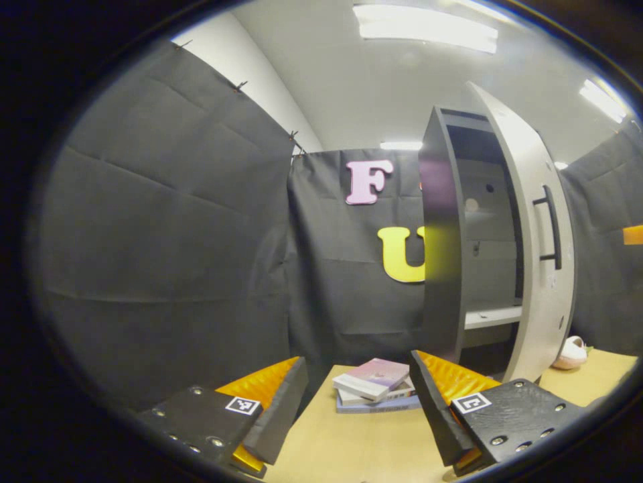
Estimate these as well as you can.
**Is the point at x=393, y=306 farther from the camera than the dark grey cabinet at x=440, y=269, or is it the other way around?**
point at x=393, y=306

**So how far away from us is the point at x=475, y=130 in this picture? Use centimetres.**
43.8

**depth of the point at x=391, y=126
Use centimetres.**
228.6

**Quick one: depth of the point at x=433, y=325? Use centimetres.**
51.1

**What's the distance from my viewpoint to the point at x=211, y=351? Use centimetres.**
58.4

